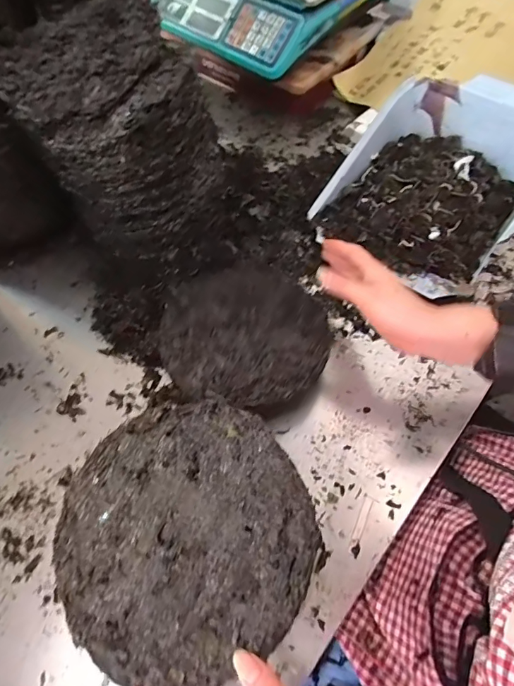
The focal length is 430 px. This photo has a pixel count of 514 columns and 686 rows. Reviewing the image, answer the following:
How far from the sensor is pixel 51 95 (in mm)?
413

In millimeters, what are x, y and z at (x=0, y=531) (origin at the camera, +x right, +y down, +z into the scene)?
(-269, 197, 442)

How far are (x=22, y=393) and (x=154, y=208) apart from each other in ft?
0.92

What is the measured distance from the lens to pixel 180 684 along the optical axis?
10.99 inches

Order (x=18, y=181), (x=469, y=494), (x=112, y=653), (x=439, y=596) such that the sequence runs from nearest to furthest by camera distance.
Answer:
(x=112, y=653) → (x=439, y=596) → (x=469, y=494) → (x=18, y=181)

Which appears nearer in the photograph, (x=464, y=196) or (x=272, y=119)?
(x=464, y=196)

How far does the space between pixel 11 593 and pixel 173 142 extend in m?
0.49

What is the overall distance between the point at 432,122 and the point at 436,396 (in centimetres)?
39.3

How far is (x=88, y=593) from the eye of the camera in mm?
307

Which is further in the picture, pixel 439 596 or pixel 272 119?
pixel 272 119

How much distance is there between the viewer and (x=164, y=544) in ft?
1.06

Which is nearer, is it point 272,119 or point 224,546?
point 224,546

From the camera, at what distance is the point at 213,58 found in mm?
777

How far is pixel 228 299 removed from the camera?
20.80 inches

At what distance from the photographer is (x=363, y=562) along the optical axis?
1.392ft

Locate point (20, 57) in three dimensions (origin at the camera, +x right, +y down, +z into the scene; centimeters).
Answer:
(-24.0, -28.9, 42.2)

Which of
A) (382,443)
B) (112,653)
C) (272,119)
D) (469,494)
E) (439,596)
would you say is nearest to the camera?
(112,653)

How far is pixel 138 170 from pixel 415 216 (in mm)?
361

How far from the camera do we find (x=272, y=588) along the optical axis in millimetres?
306

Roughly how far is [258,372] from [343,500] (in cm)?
16.0

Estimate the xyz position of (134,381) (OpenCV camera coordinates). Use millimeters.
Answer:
(-153, 48, 528)

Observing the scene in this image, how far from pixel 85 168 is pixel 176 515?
0.36 metres

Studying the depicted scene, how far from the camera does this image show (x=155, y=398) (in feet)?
1.68
